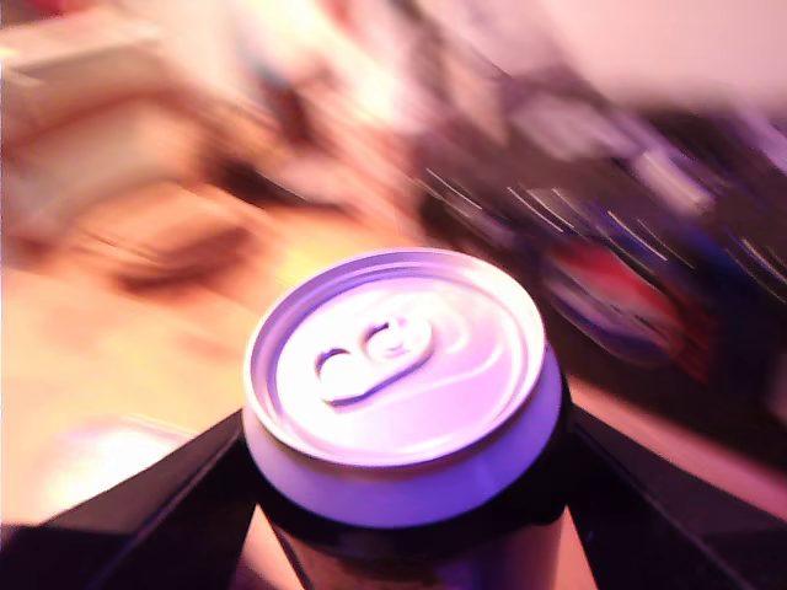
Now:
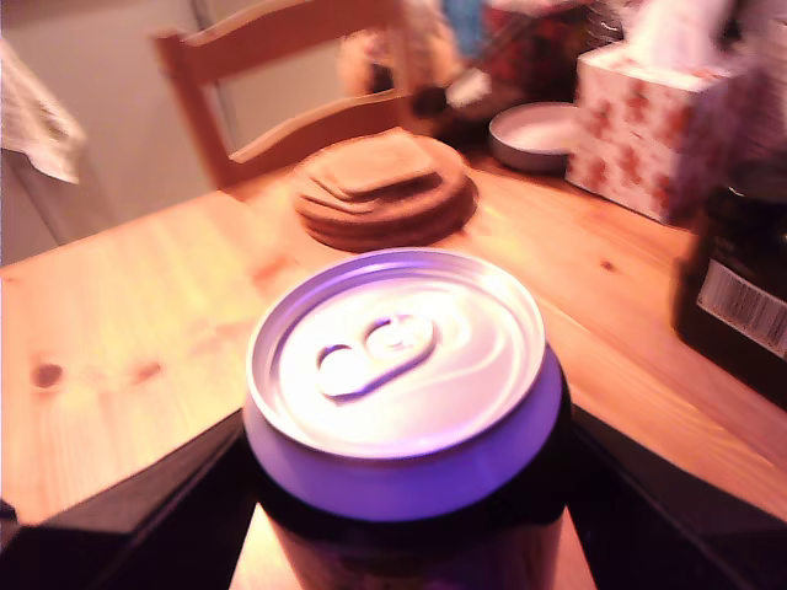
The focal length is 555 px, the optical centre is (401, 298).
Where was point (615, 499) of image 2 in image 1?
on the gripper
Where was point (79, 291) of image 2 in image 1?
out of view
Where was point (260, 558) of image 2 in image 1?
hidden
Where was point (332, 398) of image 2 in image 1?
moved
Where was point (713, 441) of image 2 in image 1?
hidden
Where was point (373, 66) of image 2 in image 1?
[208, 159]
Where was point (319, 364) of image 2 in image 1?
moved
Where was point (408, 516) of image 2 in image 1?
moved
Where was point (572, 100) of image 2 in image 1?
hidden
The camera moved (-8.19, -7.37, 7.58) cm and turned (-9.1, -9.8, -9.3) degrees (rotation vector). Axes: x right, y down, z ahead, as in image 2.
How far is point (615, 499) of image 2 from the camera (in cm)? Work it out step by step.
Match in image 1: it moves with the camera, so can't triangulate
Depth by eye ≈ 9.9 cm
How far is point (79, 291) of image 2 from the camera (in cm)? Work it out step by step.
Match in image 1: out of view, so can't triangulate
Depth by eye ≈ 52.0 cm
